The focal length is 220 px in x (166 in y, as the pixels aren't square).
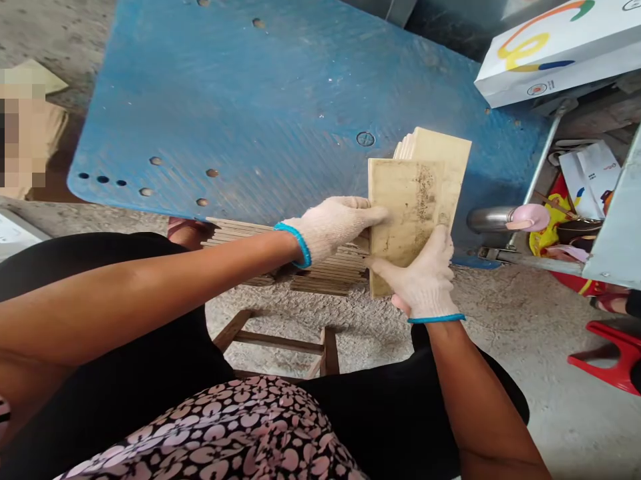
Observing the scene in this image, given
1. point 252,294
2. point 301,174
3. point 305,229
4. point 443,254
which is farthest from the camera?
point 252,294

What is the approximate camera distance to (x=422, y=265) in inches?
10.25

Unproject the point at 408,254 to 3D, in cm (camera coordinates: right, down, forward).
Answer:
(12.6, 2.7, 30.5)

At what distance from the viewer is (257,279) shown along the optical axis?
0.42m

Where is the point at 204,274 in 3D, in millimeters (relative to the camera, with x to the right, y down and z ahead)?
(-85, 34, 190)

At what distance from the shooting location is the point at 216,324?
685 mm

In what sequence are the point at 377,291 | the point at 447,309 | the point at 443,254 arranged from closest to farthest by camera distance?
1. the point at 447,309
2. the point at 443,254
3. the point at 377,291

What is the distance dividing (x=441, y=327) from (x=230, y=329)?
0.48m

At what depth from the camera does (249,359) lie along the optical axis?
2.287ft

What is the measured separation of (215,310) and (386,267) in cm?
57.7

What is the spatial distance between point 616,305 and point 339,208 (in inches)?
49.46

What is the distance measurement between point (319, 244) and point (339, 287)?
0.24m

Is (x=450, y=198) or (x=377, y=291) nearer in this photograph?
(x=377, y=291)

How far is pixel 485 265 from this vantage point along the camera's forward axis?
1.600ft

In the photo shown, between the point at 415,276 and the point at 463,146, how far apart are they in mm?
315

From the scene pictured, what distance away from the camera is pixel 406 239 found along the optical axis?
0.966ft

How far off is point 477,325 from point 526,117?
0.83m

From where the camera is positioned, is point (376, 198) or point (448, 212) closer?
point (376, 198)

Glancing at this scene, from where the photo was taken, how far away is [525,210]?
1.095ft

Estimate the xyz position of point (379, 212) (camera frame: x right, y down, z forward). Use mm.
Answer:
(67, -41, 244)

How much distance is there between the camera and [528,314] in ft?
2.44

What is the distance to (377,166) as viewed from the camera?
0.24m

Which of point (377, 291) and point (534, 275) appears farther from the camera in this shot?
point (534, 275)
